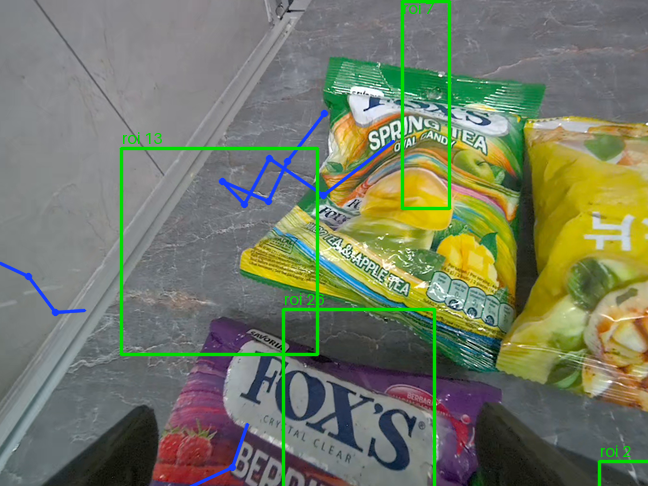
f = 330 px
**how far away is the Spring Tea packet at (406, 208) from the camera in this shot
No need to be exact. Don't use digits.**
six inches

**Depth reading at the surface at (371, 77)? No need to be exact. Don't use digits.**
eight inches

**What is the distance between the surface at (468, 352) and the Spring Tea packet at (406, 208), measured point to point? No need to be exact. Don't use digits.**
three inches

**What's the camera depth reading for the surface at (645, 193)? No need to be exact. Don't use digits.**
five inches

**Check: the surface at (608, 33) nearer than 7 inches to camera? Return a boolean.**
false

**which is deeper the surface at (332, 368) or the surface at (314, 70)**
the surface at (314, 70)

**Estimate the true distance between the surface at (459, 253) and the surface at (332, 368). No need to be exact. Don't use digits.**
three inches

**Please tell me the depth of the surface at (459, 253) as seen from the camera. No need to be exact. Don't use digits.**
six inches

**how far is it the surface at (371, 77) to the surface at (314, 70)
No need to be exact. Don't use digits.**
four inches

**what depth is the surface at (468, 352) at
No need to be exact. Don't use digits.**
six inches

